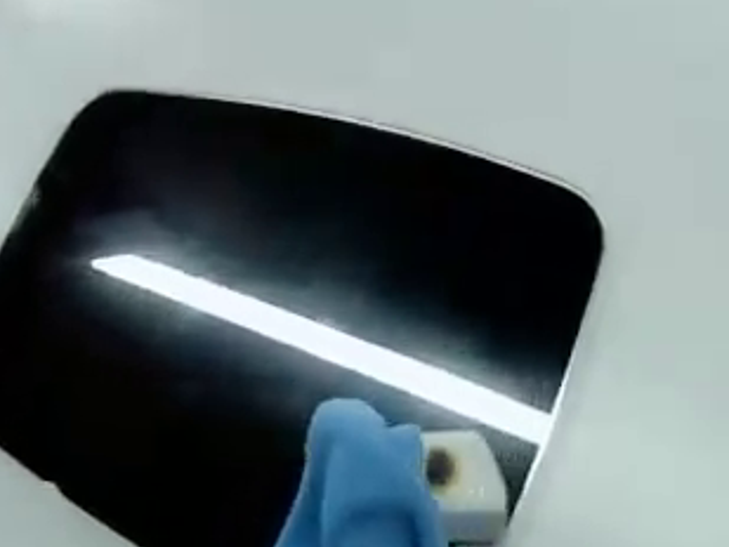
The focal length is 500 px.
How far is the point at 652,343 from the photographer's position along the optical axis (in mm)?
136

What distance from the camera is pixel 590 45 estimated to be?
184 mm

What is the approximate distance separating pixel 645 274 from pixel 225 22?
211mm

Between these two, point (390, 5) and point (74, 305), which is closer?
point (74, 305)

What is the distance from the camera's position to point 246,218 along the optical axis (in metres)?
0.164

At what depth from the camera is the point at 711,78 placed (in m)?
0.174

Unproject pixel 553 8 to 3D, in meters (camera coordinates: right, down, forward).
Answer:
(0.083, -0.128, 0.195)

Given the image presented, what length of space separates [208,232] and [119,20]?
183 mm

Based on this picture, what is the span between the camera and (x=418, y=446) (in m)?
0.107

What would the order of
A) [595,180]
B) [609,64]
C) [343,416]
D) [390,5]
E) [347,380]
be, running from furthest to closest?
1. [390,5]
2. [609,64]
3. [595,180]
4. [347,380]
5. [343,416]

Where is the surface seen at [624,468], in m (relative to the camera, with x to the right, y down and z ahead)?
(0.077, 0.053, 0.123)

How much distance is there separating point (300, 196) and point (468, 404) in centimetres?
8.5

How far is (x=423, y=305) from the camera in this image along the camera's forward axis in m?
0.144

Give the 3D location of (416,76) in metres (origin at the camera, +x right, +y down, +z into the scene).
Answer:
(0.020, -0.078, 0.184)

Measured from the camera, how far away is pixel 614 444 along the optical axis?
0.126m

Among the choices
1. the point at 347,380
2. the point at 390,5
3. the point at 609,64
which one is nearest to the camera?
the point at 347,380

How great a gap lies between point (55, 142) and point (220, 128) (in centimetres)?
10.0

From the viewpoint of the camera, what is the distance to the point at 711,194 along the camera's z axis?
0.501ft

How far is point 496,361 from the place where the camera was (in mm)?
134

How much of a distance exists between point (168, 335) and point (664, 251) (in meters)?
0.166

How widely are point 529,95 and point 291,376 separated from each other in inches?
5.28

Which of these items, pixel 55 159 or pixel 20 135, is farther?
pixel 20 135

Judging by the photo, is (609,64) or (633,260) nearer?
(633,260)
